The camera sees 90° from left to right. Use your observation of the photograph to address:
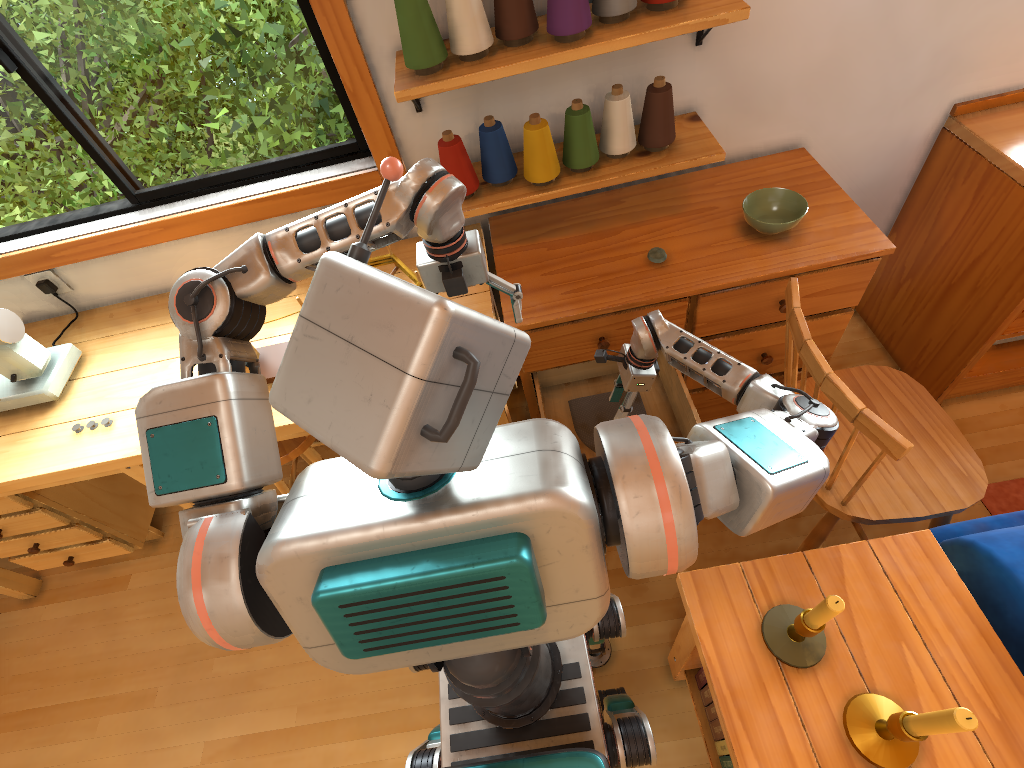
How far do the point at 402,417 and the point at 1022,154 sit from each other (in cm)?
176.6

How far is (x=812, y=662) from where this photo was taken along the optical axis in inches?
29.85

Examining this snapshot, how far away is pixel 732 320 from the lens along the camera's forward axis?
1.329m

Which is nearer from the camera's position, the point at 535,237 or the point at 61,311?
the point at 535,237

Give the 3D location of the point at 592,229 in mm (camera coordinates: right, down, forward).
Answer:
(222, -425, 1413)

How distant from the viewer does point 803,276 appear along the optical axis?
1.233 meters

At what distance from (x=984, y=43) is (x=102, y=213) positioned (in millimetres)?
2411

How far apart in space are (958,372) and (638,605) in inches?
48.83

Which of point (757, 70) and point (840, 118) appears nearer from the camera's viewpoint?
point (757, 70)

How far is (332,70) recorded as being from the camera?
4.081 feet

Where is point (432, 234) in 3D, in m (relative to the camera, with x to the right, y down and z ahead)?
(-0.109, -0.205, 0.703)

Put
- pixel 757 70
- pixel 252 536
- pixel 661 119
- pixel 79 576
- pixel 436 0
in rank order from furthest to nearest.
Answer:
pixel 79 576
pixel 757 70
pixel 661 119
pixel 436 0
pixel 252 536

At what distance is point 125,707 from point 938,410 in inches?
98.87

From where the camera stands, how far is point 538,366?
138.2 centimetres

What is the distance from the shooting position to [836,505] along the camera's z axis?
3.910 feet

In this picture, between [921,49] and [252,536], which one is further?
[921,49]

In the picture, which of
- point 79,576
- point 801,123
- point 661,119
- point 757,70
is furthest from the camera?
point 79,576

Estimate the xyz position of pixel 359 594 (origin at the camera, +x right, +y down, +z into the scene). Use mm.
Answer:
(-162, 224, 546)

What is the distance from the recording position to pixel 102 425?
4.315 feet

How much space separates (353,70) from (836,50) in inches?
46.89

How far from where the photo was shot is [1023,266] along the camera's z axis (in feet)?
4.375

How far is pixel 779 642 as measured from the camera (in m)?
0.776

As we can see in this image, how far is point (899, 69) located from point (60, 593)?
3.188 meters
